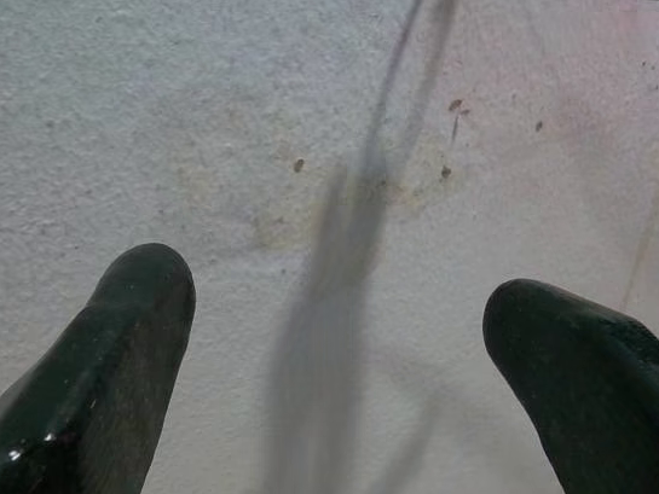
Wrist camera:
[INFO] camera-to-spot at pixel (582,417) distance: 2.9 inches
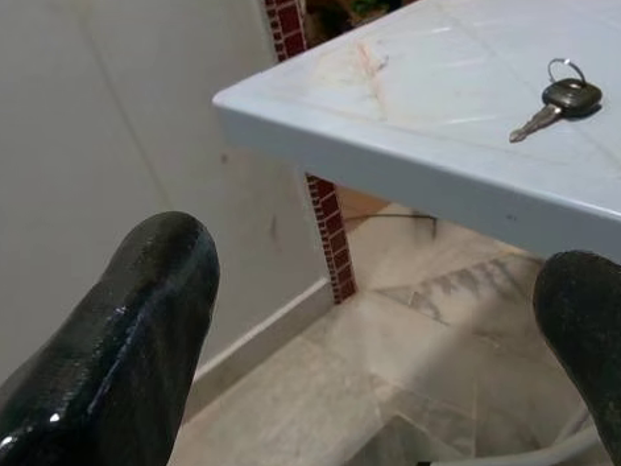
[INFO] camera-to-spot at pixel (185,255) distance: 3.5 inches
